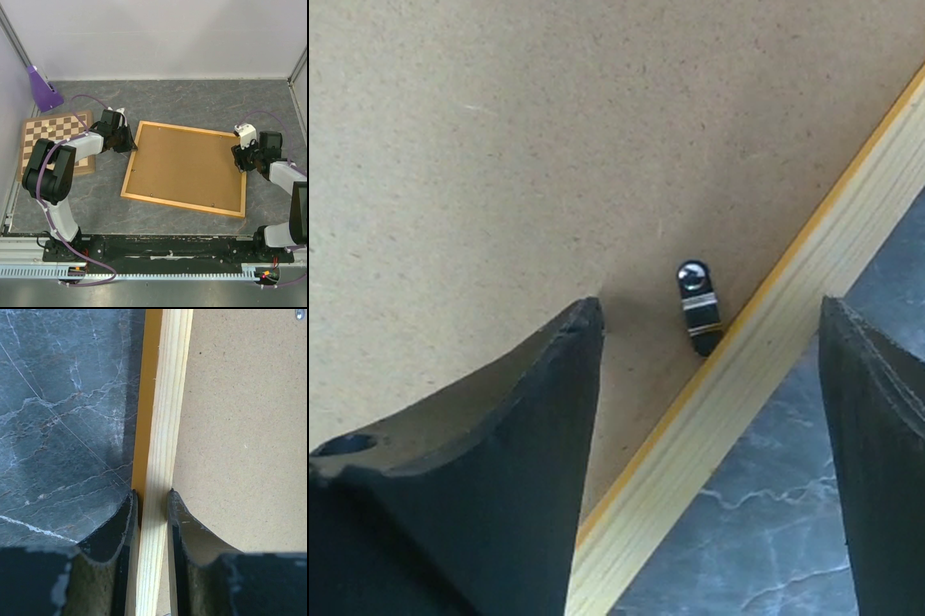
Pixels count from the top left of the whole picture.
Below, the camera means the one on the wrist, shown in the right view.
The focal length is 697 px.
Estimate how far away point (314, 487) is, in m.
0.045
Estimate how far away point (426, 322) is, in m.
0.162
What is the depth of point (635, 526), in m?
0.167
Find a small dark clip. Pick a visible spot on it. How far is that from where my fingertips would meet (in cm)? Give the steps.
Where the fingertips would meet: at (708, 312), depth ≈ 14.9 cm
Small dark clip: at (695, 300), depth ≈ 16.3 cm
Forward = object depth - fingertip depth = 16.3 - 14.9 = 1.4 cm
Right of the fingertips ≈ -0.3 cm
Down from the fingertips ≈ -0.1 cm
Total distance = sqrt(forward^2 + right^2 + down^2) = sqrt(1.4^2 + (-0.3)^2 + (-0.1)^2) = 1.4 cm
